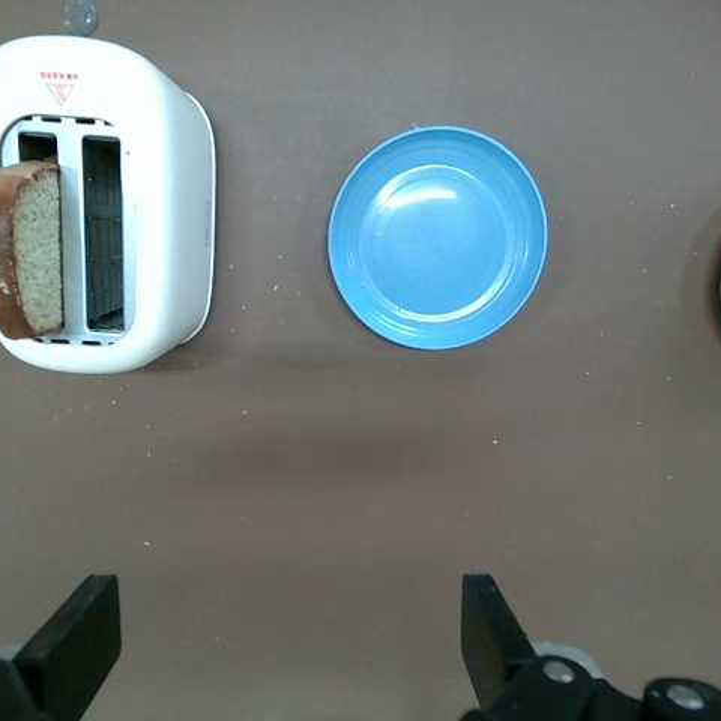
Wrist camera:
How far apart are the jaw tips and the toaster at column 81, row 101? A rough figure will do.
The straight-line distance between the gripper tips and the toaster is 0.34 m.
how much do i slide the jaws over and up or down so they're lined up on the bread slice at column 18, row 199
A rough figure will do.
Along its own axes, the gripper should go toward the bread slice at column 18, row 199 by 0.16 m to the left and 0.14 m up.
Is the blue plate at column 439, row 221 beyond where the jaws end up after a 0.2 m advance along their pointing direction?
yes
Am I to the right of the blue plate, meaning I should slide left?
no
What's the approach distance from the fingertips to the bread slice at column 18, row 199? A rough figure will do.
The gripper's remaining advance to be level with the bread slice at column 18, row 199 is 0.17 m.
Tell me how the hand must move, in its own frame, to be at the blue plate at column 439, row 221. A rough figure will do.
The hand-frame displacement from the fingertips to the blue plate at column 439, row 221 is 0.11 m to the right, 0.16 m up and 0.39 m forward.
